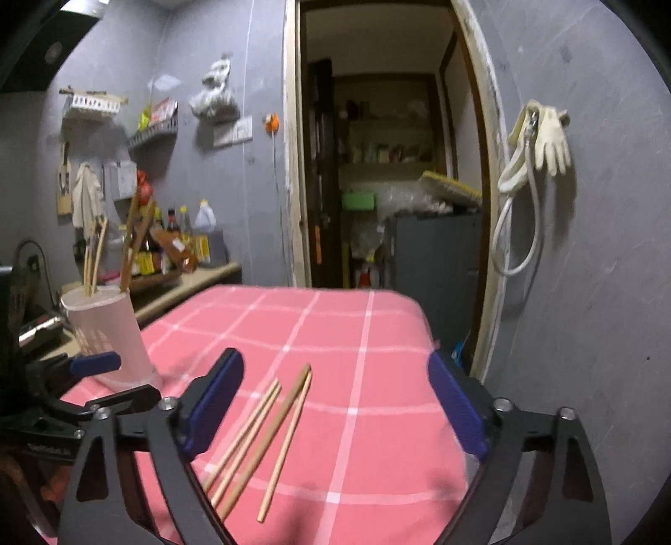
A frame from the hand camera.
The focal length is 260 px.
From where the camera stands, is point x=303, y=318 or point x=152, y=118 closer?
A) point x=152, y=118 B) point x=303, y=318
B) point x=303, y=318
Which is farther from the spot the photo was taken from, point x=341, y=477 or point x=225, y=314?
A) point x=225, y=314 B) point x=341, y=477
A) point x=225, y=314
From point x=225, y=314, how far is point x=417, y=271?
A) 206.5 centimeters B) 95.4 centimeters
B) 95.4 centimeters
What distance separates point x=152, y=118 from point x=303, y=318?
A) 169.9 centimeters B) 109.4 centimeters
B) 109.4 centimeters
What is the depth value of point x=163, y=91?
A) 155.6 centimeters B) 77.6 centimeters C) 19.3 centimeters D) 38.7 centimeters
B) 77.6 centimeters
